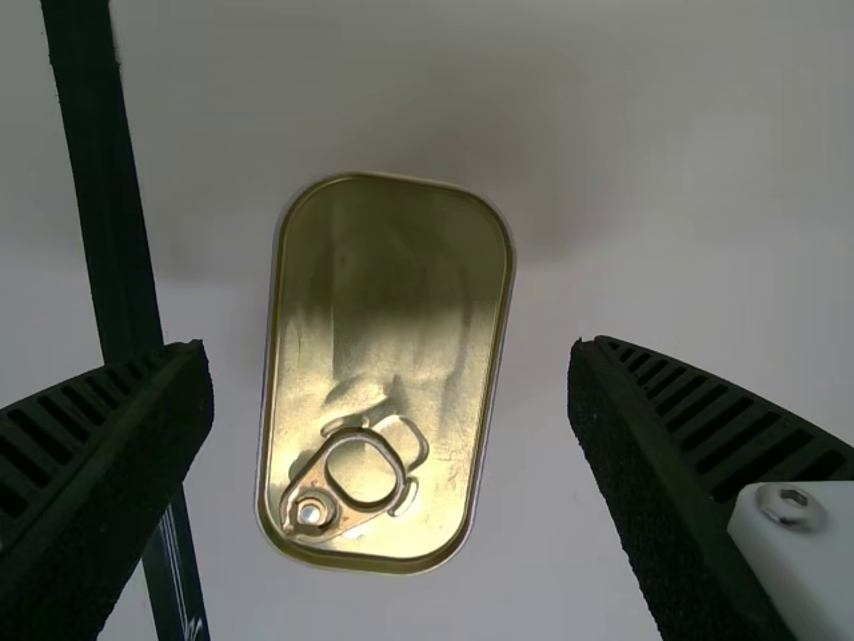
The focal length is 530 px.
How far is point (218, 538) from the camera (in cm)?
18.3
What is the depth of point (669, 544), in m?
0.070
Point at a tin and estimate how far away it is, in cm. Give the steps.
Location: (388, 281)
Endpoints: (363, 571), (402, 177)
Span in the image = √((402 − 363)² + (571 − 177)²) = 396 px
True span ≈ 10.1 cm
Depth = focal length × true span / span in the image = 530 × 10.1 / 396 = 13.5 cm
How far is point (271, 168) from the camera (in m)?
0.163
